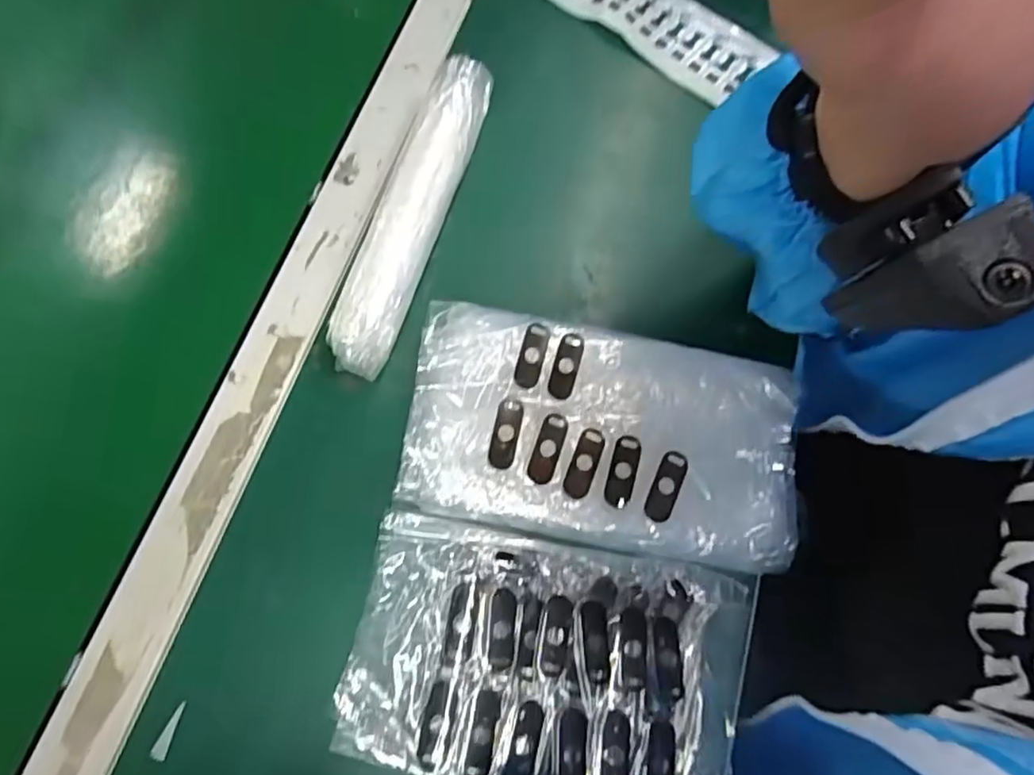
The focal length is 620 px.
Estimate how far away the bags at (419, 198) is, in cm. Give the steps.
Opposite edges: (472, 58), (344, 373)
Real size ≈ 22.2 cm
Apparent size = √((472 - 344)² + (373 - 58)²) = 340 px
Depth = focal length × real size / apparent size = 620 × 22.2 / 340 = 40.5 cm
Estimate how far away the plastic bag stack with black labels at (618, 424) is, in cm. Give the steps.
Opposite edges: (409, 406), (794, 483)
Real size ≈ 22.8 cm
Apparent size = √((794 - 409)² + (483 - 406)²) = 393 px
Depth = focal length × real size / apparent size = 620 × 22.8 / 393 = 36.0 cm
